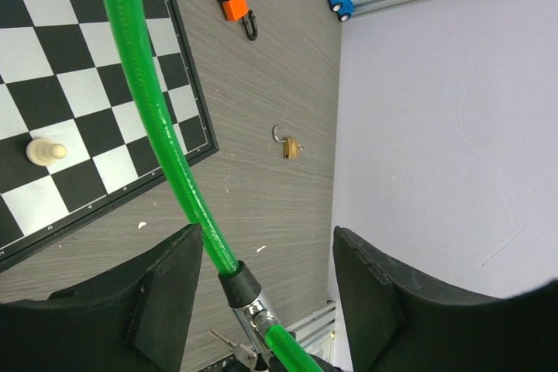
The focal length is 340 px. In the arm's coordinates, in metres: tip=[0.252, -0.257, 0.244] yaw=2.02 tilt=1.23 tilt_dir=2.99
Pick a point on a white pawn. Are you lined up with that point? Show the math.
White pawn: at (46, 151)
Where the gripper would land if lowered straight down: (42, 211)
Gap right in the image ≈ -0.007 m
Gap up in the image ≈ 0.046 m
Image right, in the arm's axes = (cos(yaw), sin(yaw)) = (cos(2.02), sin(2.02)) = (-0.434, 0.901)
Image up, in the arm's axes = (-sin(yaw), cos(yaw)) = (-0.901, -0.434)
Move = gap right × image right + gap up × image up = -0.007 × (-0.434, 0.901) + 0.046 × (-0.901, -0.434) = (-0.038, -0.026) m
New position = tip + move = (0.252, -0.257) + (-0.038, -0.026) = (0.214, -0.283) m
Length of the move = √((-0.038)² + (-0.026)²) = 0.046 m
Lined up (within 0.02 m)? 0.046 ≥ 0.02, so no
